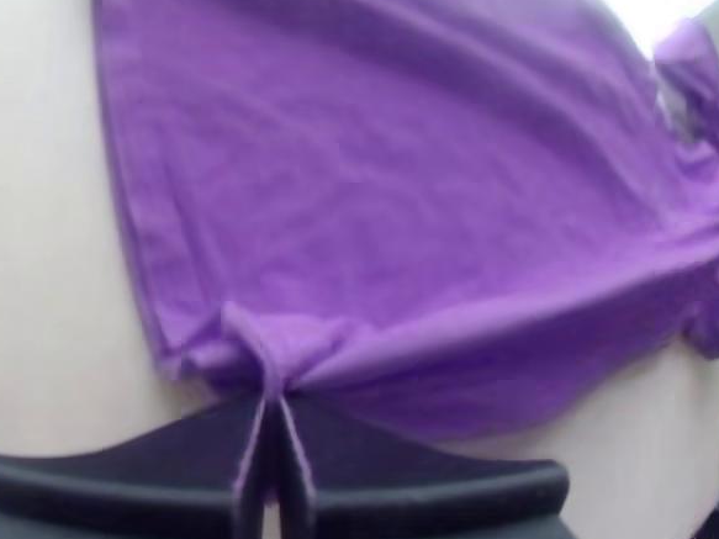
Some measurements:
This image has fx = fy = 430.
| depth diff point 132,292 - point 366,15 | -8.3 centimetres |
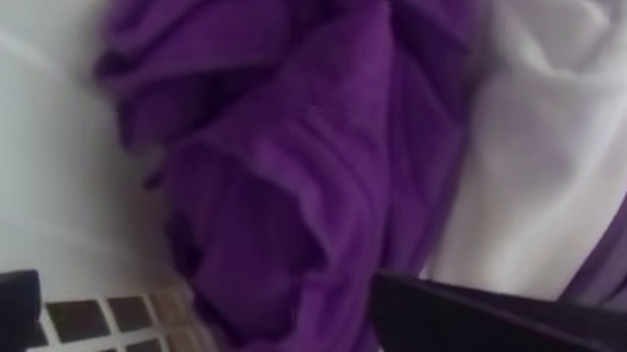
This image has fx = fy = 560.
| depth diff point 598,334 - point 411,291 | -3.8 centimetres |
